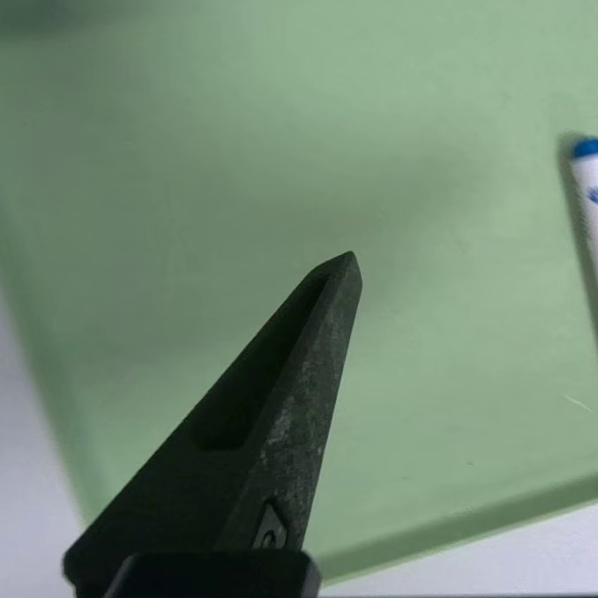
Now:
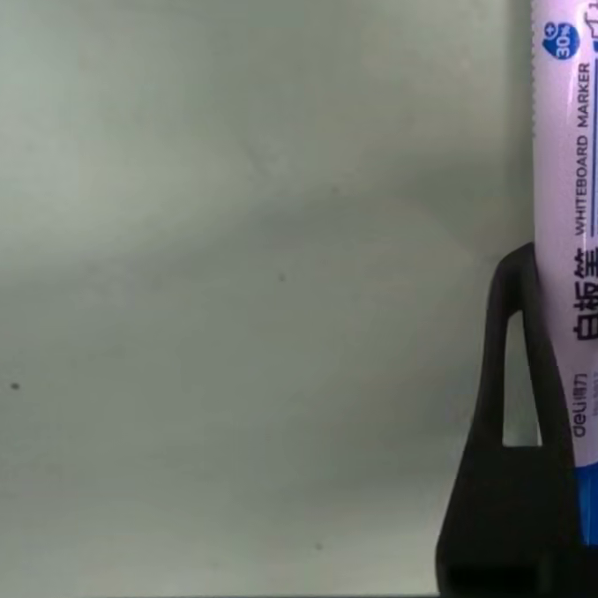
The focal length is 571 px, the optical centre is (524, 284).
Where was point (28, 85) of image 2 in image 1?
[358, 211]
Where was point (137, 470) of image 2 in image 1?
[375, 414]
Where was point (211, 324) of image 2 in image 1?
[429, 330]
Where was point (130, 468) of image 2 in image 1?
[372, 413]
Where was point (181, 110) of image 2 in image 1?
[430, 224]
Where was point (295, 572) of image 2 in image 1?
[454, 475]
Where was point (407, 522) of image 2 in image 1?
[519, 441]
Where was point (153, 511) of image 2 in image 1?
[380, 439]
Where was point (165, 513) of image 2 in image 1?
[386, 440]
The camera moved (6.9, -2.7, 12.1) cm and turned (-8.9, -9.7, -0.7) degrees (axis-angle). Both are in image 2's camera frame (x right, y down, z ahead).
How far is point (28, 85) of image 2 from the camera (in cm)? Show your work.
In image 1: (358, 211)
Lens distortion: too large to triangulate
Estimated depth ~ 10.9 cm
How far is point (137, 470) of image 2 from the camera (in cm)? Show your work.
In image 1: (375, 414)
Lens distortion: small
Corrected for the turn = (375, 414) rotated by (8.9, 9.7, 0.7) degrees = (476, 319)
Shift in x = 476 - 137 = 339 px
Pixels from centre = 476 - 524 = -48 px
Depth = (focal length * move right - pixels from centre * move ahead) / shift = (571 * 6.9 - (-48) * 12.1) / 339 = (3939.9 - (-580.8)) / 339 = 4520.7 / 339 = 13.3 cm
